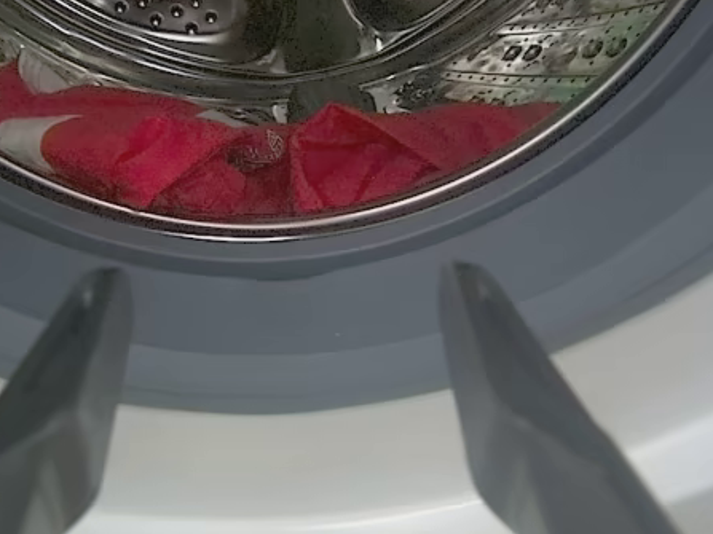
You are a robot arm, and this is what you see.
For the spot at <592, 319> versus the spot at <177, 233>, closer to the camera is the spot at <592, 319>.
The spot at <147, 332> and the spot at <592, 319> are 14.2 cm apart.
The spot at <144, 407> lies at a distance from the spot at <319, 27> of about 44.0 cm.
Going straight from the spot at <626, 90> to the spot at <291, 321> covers 14.2 cm.
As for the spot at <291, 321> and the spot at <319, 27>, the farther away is the spot at <319, 27>.
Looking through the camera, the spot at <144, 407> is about 26.6 cm away.
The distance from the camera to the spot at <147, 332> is 25.9 cm.
